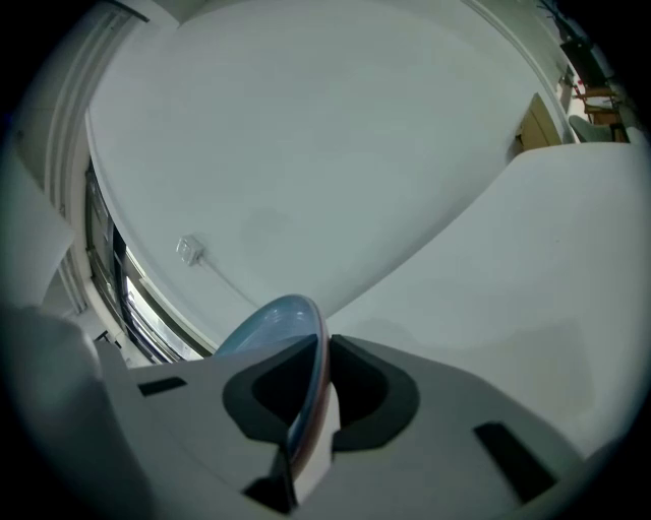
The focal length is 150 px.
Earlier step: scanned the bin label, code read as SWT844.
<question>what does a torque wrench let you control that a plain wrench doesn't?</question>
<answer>How tight the fastener gets.</answer>
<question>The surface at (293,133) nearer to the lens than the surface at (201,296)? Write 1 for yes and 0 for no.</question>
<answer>1</answer>
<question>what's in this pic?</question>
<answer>A fisheye view of a gripper holding a bluish plate or dish on edge, with a white surface and a pale wall behind it.</answer>
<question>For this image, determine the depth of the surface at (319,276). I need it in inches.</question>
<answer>18.4 inches.</answer>
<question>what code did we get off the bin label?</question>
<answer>The bin label code was SWT844.</answer>
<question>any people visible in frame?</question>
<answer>No, none visible.</answer>
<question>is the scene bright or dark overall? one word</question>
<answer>Bright</answer>
